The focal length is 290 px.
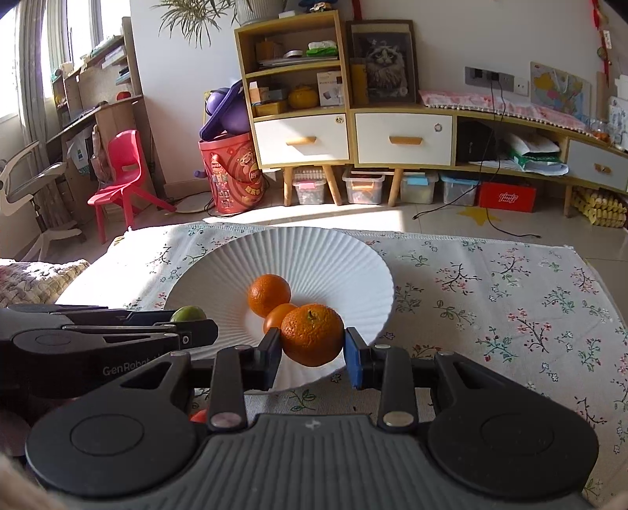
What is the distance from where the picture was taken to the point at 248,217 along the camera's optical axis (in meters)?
1.239

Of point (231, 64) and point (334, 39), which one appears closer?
point (334, 39)

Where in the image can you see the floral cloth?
(510, 298)

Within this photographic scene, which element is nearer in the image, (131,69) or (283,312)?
(283,312)

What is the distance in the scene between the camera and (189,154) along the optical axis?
1.460m

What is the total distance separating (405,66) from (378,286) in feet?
3.856

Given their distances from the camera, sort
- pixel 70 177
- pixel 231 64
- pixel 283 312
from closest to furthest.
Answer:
1. pixel 283 312
2. pixel 231 64
3. pixel 70 177

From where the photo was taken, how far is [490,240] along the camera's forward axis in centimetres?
35.4

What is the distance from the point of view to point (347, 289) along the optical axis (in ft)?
0.884

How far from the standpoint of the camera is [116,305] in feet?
1.037

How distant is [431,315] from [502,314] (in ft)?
0.262

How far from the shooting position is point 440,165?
3.216 feet

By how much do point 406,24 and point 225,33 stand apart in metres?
0.829

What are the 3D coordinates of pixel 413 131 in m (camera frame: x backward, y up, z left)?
(-0.931, 0.487, -0.368)

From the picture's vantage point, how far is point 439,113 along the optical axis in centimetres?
86.7

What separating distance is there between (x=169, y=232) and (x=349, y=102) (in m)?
0.819

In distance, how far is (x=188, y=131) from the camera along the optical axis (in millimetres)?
1377

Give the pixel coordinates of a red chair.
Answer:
(122,184)

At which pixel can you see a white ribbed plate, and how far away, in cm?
[220, 282], 29.8 cm

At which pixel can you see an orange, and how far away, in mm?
(312, 334), 127 mm

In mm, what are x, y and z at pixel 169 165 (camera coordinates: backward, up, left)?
(-1528, 605, 848)
